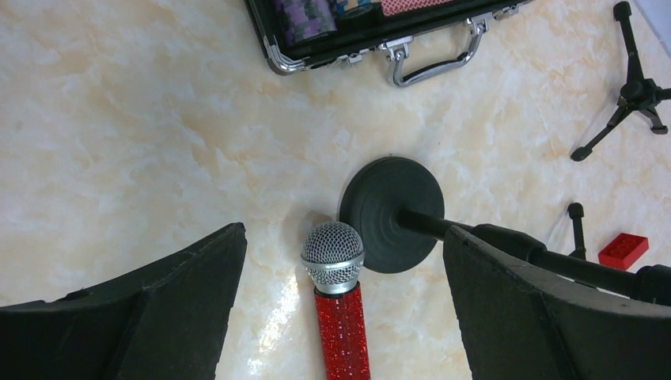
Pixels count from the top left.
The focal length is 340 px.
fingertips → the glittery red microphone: 109 millimetres
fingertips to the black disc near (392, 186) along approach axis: 119 millimetres
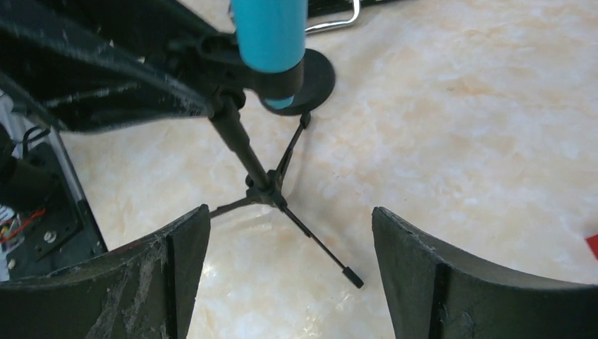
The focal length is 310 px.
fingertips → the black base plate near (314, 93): 271 millimetres
